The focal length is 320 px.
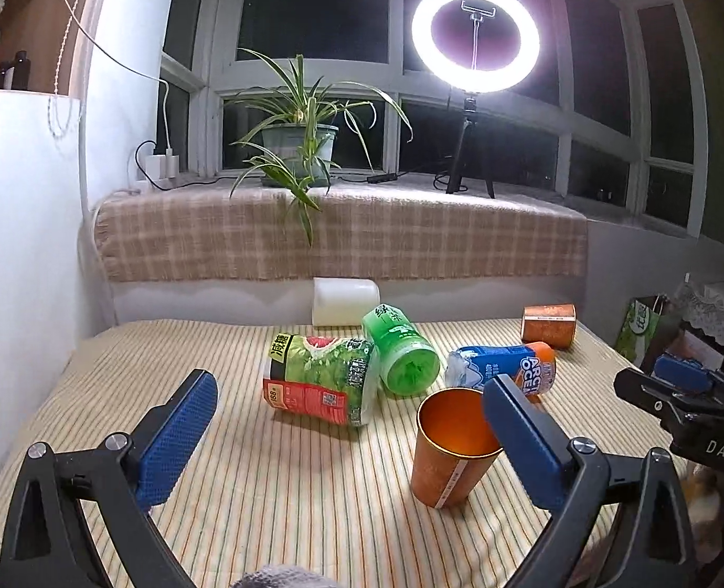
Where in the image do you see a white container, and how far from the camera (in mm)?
(344, 301), 442 mm

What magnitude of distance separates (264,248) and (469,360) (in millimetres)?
317

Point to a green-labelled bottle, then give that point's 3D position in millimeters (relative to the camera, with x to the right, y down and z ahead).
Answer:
(322, 380), at (-32, 71, 261)

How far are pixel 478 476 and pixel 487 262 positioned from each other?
402 mm

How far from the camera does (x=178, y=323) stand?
438mm

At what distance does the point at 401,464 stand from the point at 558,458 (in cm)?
22.2

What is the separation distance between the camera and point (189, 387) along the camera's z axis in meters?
0.09

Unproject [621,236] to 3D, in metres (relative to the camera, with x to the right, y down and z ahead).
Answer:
(0.603, -0.126, 0.561)

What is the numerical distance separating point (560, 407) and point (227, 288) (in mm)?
489

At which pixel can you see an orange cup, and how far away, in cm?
(443,452), 17.7 cm

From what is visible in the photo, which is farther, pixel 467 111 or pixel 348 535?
pixel 467 111

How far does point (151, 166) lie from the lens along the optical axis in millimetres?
527

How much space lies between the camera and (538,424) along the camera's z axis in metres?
0.07

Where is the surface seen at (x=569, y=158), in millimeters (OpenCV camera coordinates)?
(994, -631, 1207)

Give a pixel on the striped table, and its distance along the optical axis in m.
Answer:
(293,502), 0.209 m

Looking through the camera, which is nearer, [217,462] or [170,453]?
[170,453]

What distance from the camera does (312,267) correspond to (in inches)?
18.83

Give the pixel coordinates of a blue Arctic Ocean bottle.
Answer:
[503,368]

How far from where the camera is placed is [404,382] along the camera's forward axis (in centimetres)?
33.1

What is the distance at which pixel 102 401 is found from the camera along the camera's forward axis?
26.0 cm

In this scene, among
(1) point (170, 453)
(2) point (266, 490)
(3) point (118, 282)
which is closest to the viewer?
(1) point (170, 453)

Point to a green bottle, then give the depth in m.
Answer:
[401, 350], 0.322 m

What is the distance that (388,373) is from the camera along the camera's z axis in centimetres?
32.1
